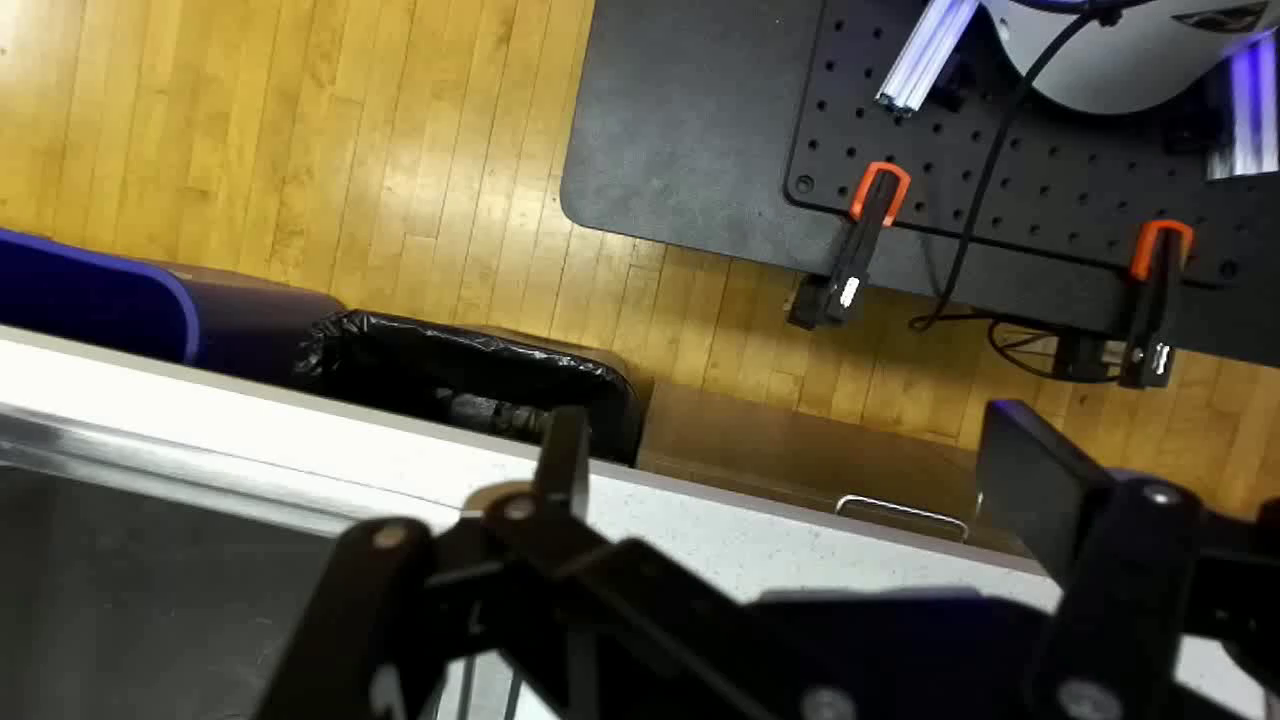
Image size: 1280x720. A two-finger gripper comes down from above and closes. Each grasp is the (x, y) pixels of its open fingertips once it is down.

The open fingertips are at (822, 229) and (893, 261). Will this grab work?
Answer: Yes

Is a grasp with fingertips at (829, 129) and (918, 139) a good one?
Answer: No

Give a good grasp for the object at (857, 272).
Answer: [[831, 231], [886, 252]]

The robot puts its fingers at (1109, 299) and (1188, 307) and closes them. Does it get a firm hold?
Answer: Yes

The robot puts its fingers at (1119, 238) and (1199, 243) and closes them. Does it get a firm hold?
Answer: No

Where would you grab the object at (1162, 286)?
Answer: [[1115, 308], [1180, 320]]

